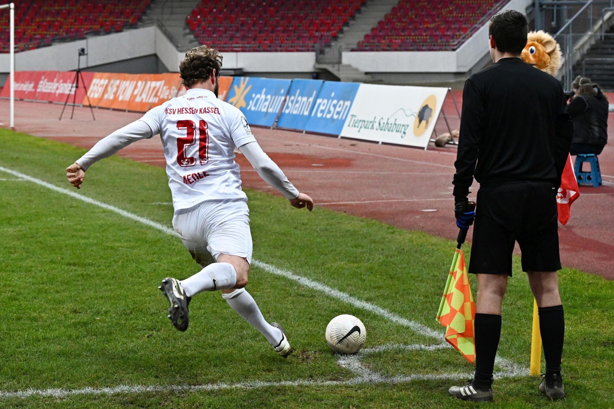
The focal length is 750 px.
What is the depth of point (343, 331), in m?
5.020
